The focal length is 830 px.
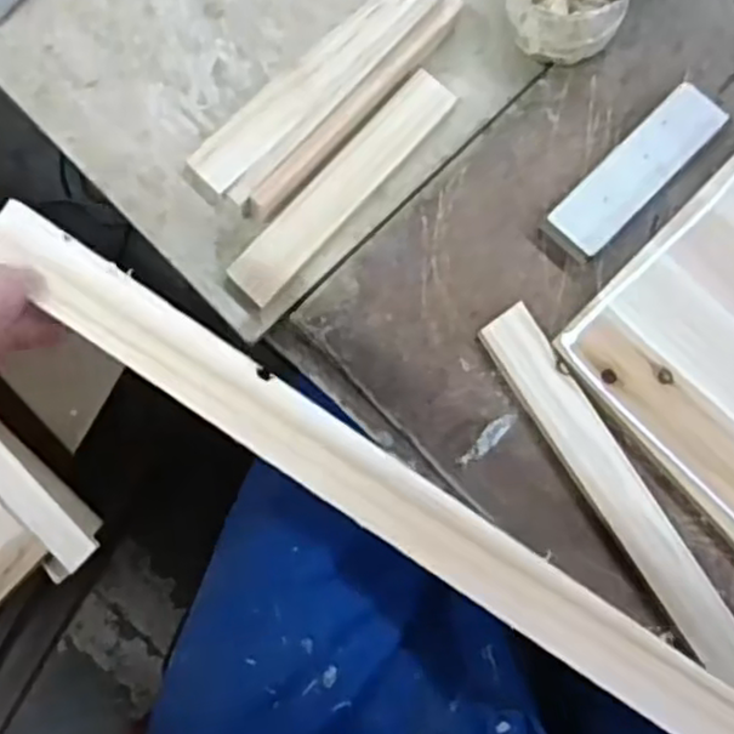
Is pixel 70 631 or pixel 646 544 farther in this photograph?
pixel 70 631

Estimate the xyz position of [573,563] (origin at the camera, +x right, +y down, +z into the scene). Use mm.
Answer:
(105, 100, 420)

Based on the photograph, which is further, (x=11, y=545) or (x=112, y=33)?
(x=11, y=545)

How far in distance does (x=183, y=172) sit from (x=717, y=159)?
11.39 inches

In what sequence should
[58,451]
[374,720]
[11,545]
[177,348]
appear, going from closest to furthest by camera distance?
[177,348] → [374,720] → [11,545] → [58,451]

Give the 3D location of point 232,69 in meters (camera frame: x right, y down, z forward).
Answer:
(-0.074, -0.164, 0.457)

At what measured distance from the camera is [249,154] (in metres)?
0.441

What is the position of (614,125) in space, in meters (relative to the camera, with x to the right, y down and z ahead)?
(0.136, -0.132, 0.458)

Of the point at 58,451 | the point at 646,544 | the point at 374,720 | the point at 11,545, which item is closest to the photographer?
the point at 646,544

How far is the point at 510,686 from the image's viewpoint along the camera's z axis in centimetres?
49.4

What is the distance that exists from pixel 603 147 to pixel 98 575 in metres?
0.844

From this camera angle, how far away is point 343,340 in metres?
0.432

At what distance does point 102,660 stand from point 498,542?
34.93 inches

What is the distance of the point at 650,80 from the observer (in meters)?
0.462

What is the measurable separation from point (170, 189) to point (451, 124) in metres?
0.158

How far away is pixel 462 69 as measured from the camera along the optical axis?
0.466 m

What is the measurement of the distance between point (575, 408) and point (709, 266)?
105 millimetres

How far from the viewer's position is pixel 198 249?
0.442 meters

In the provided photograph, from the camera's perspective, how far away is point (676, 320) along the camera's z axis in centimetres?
43.3

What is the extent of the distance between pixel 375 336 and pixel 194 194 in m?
0.125

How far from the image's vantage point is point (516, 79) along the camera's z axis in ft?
1.529

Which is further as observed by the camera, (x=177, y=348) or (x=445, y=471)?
(x=445, y=471)

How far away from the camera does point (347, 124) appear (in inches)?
17.14
